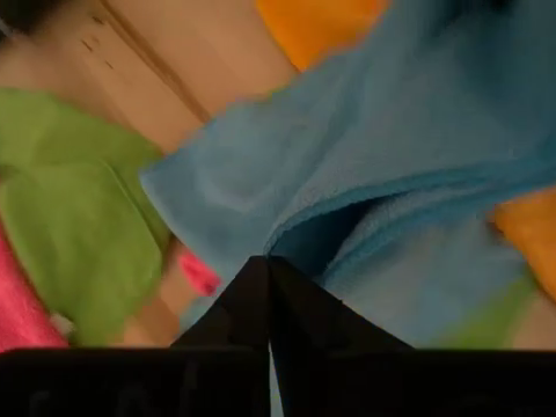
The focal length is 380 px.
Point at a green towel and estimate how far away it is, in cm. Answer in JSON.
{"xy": [87, 231], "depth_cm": 29.0}
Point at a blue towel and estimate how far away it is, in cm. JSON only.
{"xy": [445, 119], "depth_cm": 14.8}
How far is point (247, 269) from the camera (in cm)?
9.4
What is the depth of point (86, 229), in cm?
29.0
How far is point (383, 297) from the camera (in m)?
0.213
